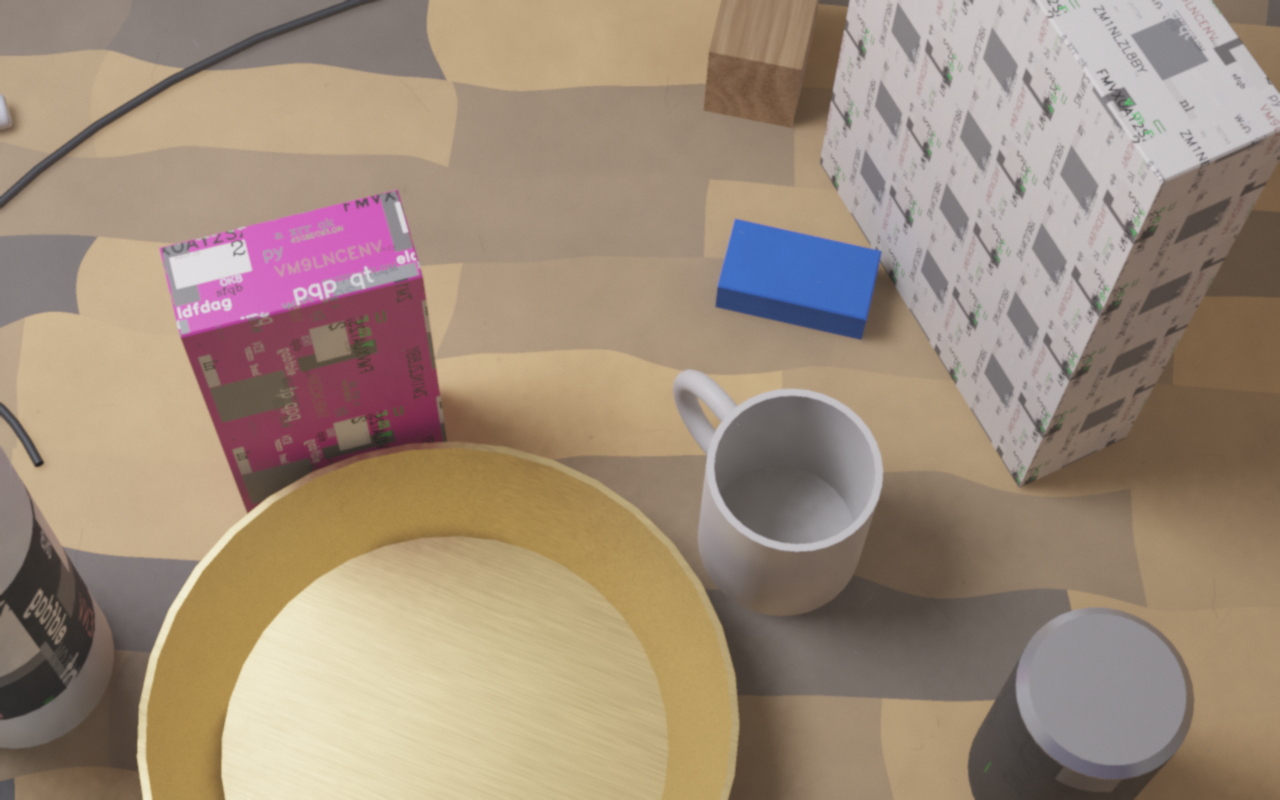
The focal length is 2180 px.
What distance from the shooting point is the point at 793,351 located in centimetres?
99.3

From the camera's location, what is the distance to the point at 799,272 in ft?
3.234

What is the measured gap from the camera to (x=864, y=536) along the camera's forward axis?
0.902m

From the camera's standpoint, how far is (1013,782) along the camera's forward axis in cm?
84.4

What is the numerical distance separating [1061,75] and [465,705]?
0.362 m

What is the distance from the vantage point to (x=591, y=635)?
93.0 centimetres

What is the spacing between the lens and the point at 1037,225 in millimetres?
832

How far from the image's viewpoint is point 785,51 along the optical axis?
39.45 inches

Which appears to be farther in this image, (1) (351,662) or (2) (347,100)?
(2) (347,100)

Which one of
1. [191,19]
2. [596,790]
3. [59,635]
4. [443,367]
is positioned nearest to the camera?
[59,635]

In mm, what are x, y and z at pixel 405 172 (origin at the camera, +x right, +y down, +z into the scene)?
(-111, -108, 1028)

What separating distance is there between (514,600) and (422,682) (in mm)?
53

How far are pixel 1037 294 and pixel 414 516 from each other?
0.282 meters

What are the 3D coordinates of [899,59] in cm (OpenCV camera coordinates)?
(10.6, -14.0, 89.2)

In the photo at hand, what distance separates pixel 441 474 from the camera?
3.043 ft

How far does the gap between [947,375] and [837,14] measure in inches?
7.92

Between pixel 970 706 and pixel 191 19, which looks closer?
pixel 970 706
